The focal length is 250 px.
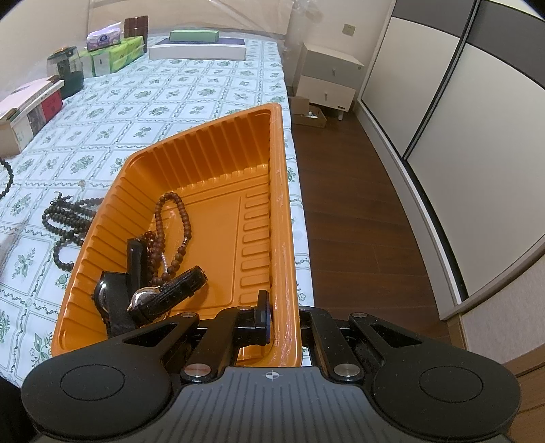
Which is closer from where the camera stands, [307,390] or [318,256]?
[307,390]

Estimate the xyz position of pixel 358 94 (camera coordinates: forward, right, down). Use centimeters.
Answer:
(172.5, 69.8, -113.7)

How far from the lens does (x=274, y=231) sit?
139 millimetres

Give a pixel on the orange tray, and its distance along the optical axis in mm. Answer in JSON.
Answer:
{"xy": [218, 191], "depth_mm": 281}

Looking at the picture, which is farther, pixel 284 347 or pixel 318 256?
pixel 318 256

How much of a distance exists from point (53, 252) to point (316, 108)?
1.684m

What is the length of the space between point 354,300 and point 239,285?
75.4cm

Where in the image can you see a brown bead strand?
(177, 228)

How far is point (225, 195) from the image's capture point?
273 millimetres

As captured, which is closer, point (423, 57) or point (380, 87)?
point (423, 57)

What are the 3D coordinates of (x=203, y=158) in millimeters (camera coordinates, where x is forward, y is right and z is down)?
(287, -80, -92)

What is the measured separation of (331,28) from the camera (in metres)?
1.357

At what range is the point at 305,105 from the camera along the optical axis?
4.918 ft

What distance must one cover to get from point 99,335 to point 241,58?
0.908 m

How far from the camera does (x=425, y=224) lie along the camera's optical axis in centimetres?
101.6

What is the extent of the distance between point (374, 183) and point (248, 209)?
47.63 inches

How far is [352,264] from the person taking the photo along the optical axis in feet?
3.101

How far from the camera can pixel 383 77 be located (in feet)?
4.580

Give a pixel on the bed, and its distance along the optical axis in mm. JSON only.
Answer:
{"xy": [204, 85], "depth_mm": 556}

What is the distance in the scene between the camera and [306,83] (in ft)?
4.759
